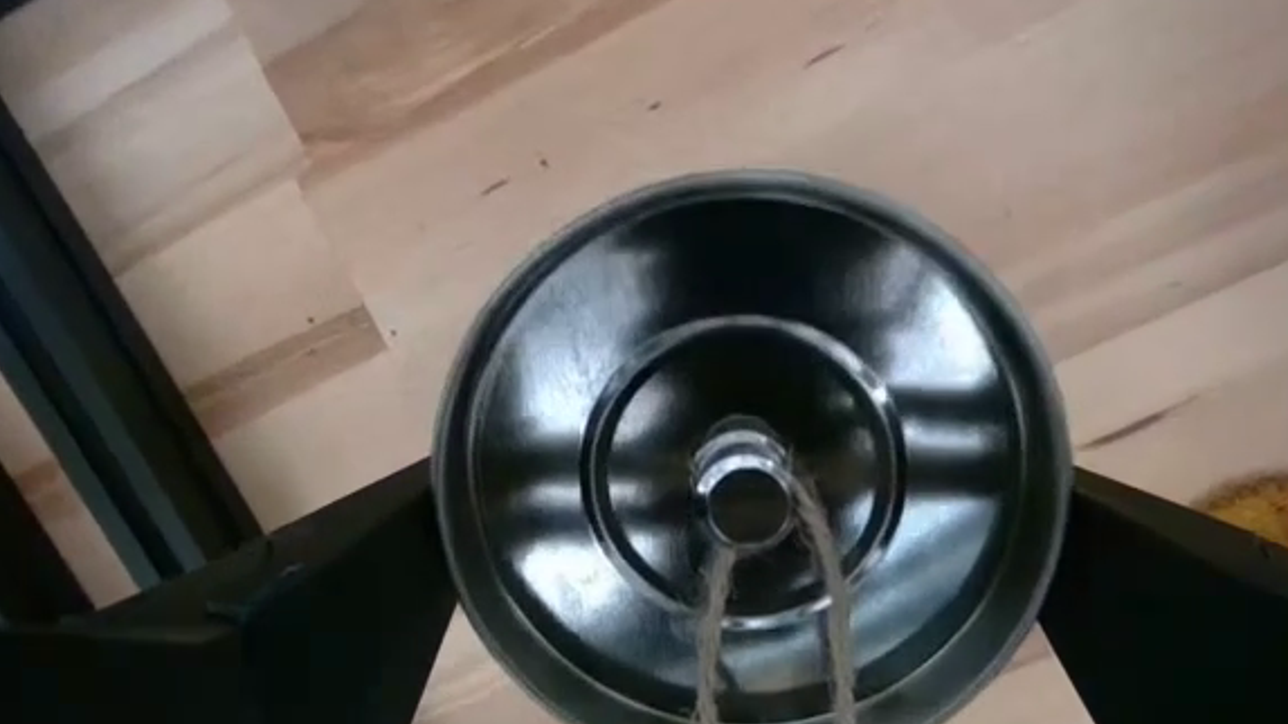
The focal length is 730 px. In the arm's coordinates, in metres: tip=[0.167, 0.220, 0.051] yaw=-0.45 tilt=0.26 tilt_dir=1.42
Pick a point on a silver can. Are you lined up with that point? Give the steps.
Silver can: pixel (628, 354)
Where the gripper would land: (743, 487)
Offset right in the picture ≈ -0.014 m
Offset up in the picture ≈ 0.022 m
Picture right, in the arm's axes = (cos(yaw), sin(yaw)) = (cos(-0.45), sin(-0.45)) = (0.900, -0.435)
Picture up, in the arm's axes = (-sin(yaw), cos(yaw)) = (0.435, 0.900)
Move = offset right × picture right + offset up × picture up = -0.014 × (0.900, -0.435) + 0.022 × (0.435, 0.900) = (-0.003, 0.026) m
Target = tip + move = (0.167, 0.220) + (-0.003, 0.026) = (0.164, 0.246) m
Length of the move = √((-0.003)² + 0.026²) = 0.026 m
Lined up (within 0.02 m)? 0.026 ≥ 0.02, so no
